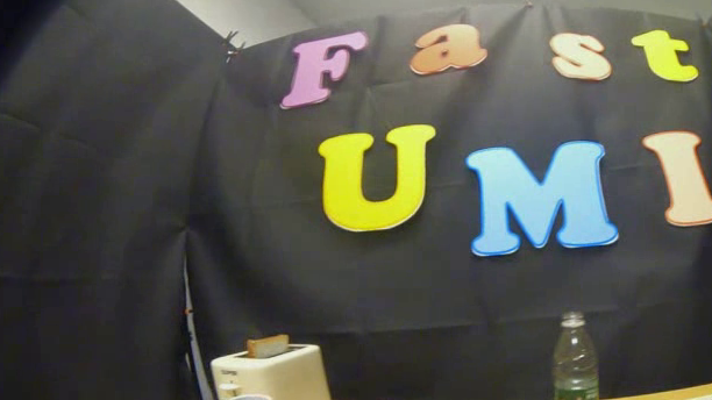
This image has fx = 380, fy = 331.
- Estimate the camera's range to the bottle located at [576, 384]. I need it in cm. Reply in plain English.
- Roughly 36.8 centimeters.
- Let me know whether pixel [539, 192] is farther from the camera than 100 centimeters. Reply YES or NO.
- NO
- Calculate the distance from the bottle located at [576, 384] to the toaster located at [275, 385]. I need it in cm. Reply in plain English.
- Around 45.2 centimeters.
